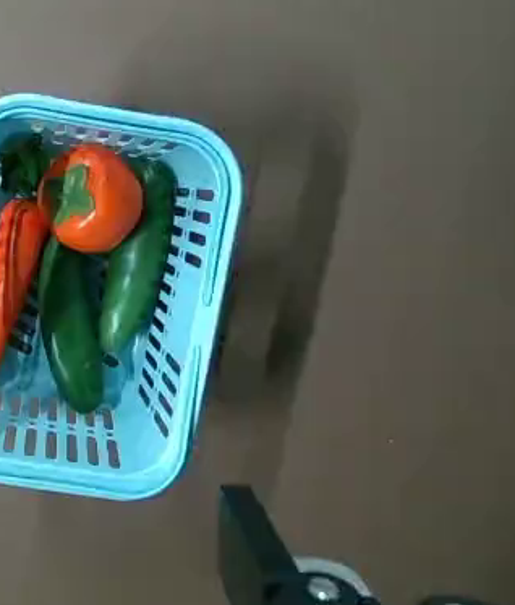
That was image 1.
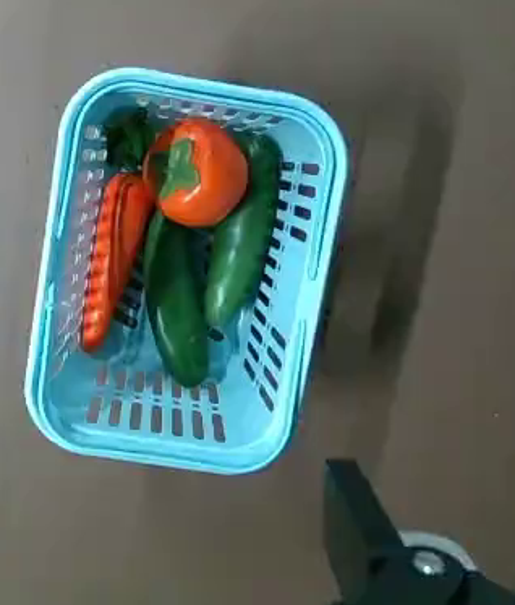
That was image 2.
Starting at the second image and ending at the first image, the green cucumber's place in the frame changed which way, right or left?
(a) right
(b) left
(b) left
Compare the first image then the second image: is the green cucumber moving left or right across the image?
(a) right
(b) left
(a) right
